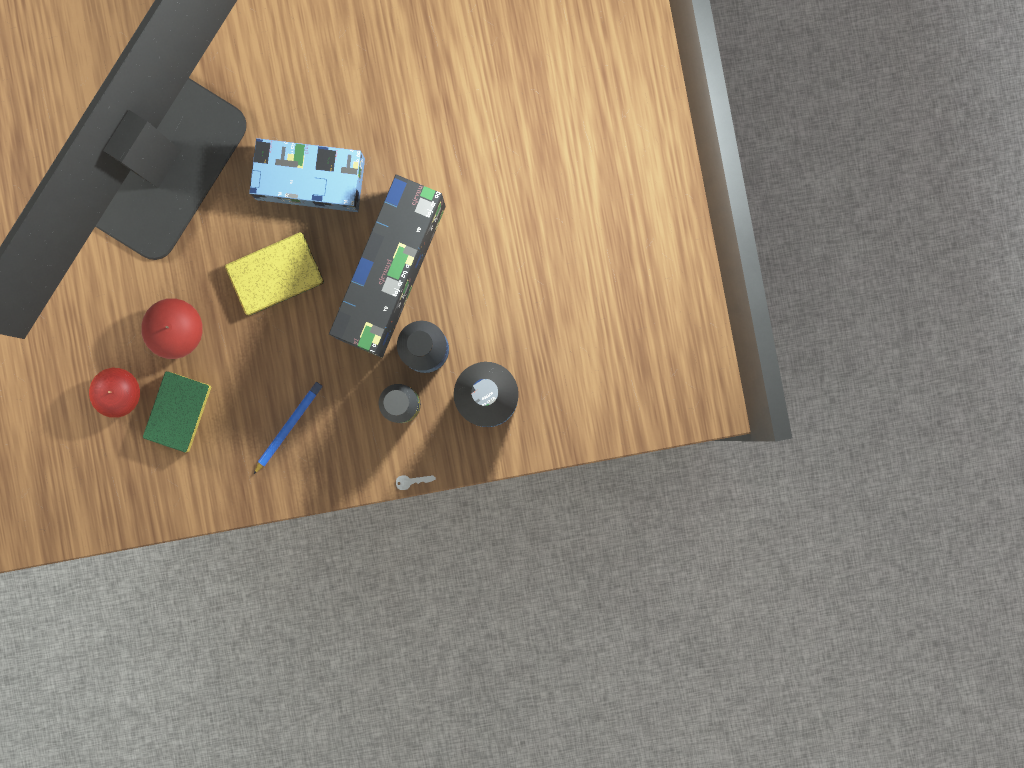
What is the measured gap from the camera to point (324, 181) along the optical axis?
281.6 centimetres

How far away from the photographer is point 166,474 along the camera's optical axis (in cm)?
288.9

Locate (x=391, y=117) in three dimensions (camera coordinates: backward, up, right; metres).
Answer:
(-2.900, 0.334, -0.151)

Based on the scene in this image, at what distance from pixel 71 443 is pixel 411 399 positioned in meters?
0.45

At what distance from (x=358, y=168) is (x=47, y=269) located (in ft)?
1.29

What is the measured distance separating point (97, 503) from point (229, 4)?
640mm

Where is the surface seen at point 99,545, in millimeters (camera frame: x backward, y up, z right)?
(-2887, -202, -515)

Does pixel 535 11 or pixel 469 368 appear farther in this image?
pixel 535 11

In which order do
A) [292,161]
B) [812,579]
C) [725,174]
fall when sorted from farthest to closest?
[812,579]
[292,161]
[725,174]

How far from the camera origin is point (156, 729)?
3617 millimetres

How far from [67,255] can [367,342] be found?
37.7cm

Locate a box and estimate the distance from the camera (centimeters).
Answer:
[388, 266], 273.4 centimeters

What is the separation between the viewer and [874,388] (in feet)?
11.90

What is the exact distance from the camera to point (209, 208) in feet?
9.51

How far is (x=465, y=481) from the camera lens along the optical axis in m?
2.89

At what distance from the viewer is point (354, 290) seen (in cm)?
273.3

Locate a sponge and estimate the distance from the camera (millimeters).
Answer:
(274, 274), 2869 millimeters

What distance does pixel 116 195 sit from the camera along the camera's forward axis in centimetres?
288.8

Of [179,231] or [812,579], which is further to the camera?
[812,579]
